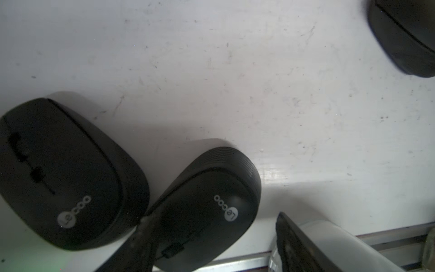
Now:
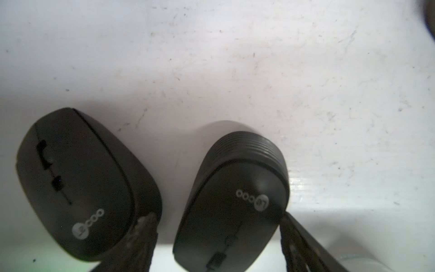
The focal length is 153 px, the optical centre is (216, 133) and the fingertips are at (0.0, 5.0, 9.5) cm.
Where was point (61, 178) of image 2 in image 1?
[41, 169]
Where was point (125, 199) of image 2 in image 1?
[113, 187]
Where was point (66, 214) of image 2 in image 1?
[49, 204]
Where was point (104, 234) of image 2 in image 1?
[94, 221]
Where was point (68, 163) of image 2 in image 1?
[48, 155]
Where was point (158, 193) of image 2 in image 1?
[145, 180]
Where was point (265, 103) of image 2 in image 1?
[239, 90]
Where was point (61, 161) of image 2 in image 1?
[39, 153]
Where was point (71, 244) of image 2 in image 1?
[57, 235]
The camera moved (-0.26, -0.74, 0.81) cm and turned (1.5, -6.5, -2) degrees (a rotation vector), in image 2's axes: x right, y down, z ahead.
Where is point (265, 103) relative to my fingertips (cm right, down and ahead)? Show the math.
Match in image 1: (239, 90)
Lens distortion: small
With the camera's turn undone = (239, 90) rotated by (-1.5, 6.5, 2) degrees = (258, 94)
Shift in y = 94 - 103 = -9 px, too small to triangulate
Depth by eye ≈ 11.2 cm
Right of the camera ≈ 3.6 cm
Down from the camera ≈ -2.0 cm
Offset = (right, down, depth) - fingertips = (3.6, -2.0, 11.2) - (0.0, 5.0, 9.5) = (3.6, -7.0, 1.7) cm
Between the fingers? no
